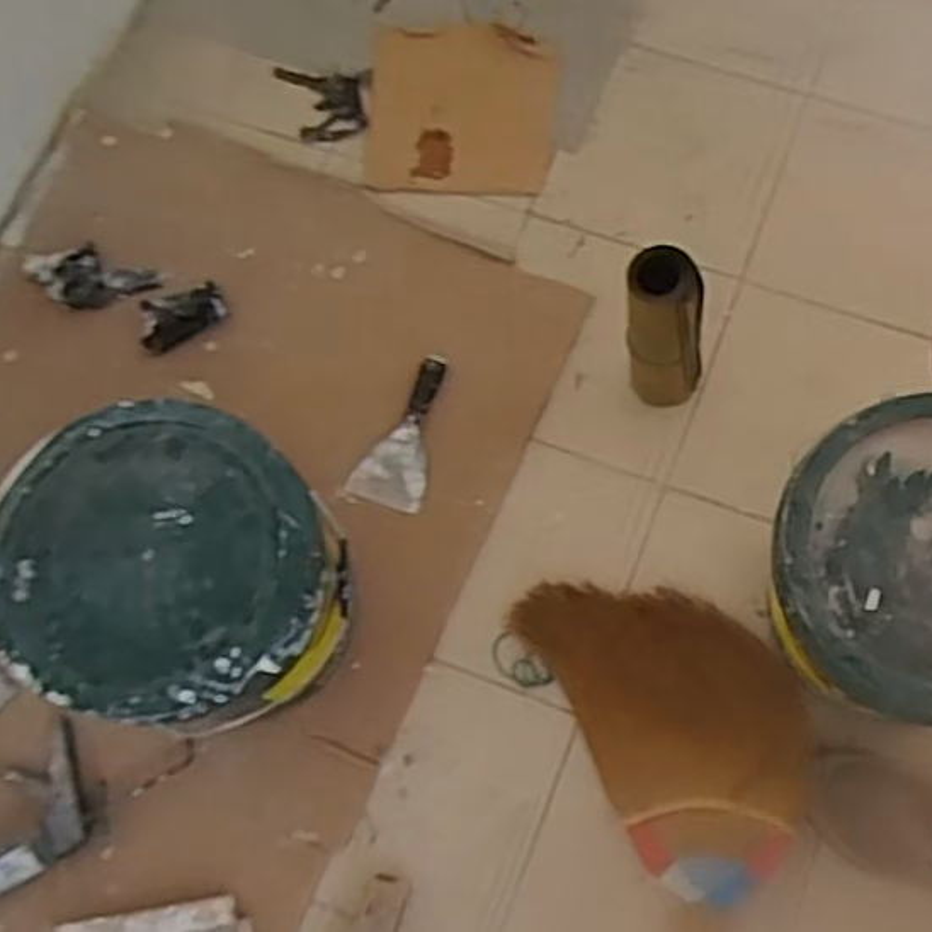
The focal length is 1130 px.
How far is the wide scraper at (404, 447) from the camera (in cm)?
148.2
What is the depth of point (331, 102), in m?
1.662
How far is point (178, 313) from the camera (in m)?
1.539
